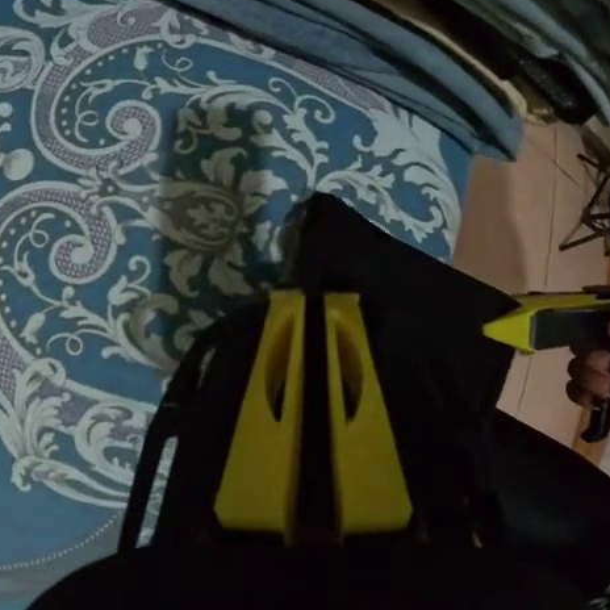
**What is the distance between the camera and the surface at (x=87, y=233)?
A) 16in
B) 32in
C) 8in**
C

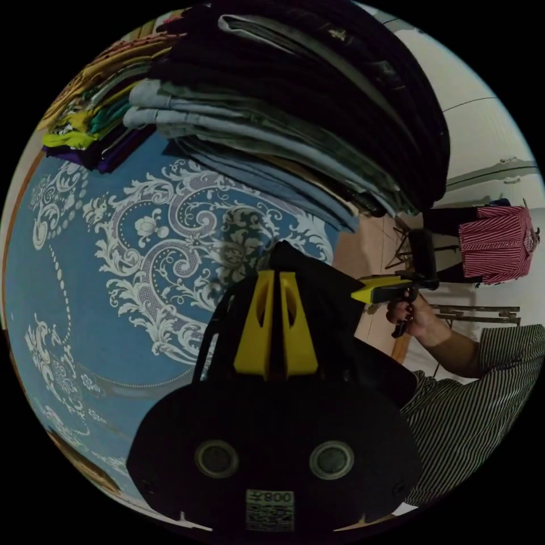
**What is the distance between the camera and the surface at (x=348, y=222)?
A) 12in
B) 50in
C) 6in
D) 24in**
A

